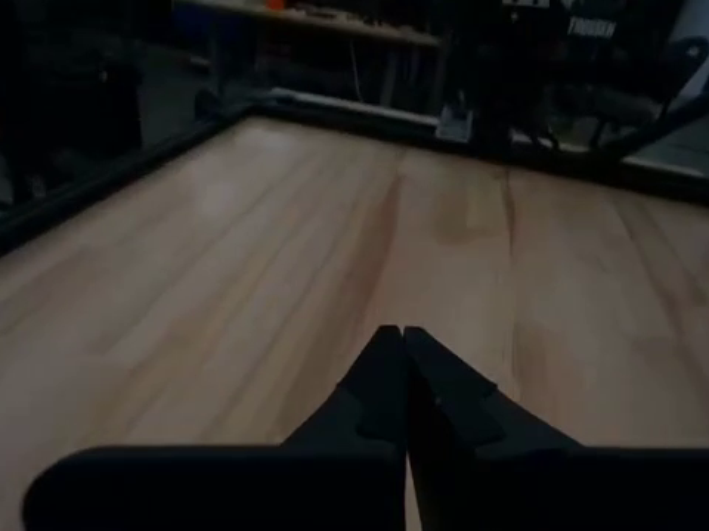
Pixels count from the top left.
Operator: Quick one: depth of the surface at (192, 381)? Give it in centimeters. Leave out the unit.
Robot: 28.2
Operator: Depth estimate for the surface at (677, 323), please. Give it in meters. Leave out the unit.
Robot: 0.390
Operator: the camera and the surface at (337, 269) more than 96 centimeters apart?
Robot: no
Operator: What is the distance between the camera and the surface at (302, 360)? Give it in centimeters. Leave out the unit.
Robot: 30.7
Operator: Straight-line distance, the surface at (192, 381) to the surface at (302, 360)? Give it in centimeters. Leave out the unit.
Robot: 6.7
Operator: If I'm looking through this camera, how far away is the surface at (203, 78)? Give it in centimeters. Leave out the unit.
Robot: 417.5
